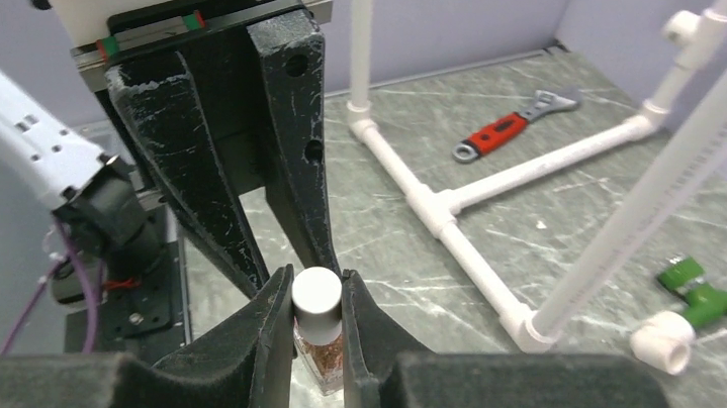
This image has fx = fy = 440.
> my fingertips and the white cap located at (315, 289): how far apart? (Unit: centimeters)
approx 1.8 centimeters
